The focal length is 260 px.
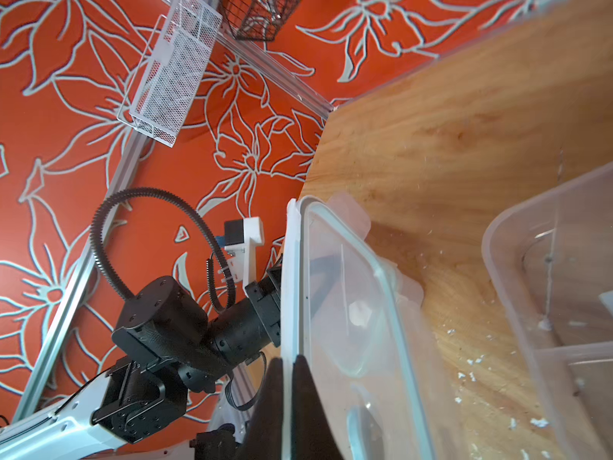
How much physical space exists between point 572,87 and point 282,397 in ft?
1.382

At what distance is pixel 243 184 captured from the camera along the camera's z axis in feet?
2.331

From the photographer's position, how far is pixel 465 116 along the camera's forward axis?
0.397m

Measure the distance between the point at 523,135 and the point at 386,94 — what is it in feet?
1.024

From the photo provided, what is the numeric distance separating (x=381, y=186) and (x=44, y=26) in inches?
28.83

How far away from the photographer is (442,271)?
0.347m

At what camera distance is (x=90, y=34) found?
1.664 feet

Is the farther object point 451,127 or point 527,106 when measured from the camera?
point 451,127

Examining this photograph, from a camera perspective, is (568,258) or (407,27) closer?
(568,258)

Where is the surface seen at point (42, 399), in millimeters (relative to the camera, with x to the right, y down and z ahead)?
(-576, 344, 526)

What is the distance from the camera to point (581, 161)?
0.275 m

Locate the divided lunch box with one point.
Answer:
(502, 263)

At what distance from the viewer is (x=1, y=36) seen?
441mm

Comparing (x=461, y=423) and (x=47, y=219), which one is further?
(x=47, y=219)

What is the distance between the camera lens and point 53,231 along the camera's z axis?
0.508 m

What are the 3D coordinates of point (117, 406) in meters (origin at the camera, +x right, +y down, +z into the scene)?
(-0.193, 0.167, 0.250)

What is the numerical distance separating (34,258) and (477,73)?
0.875m

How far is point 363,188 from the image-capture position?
53.2cm
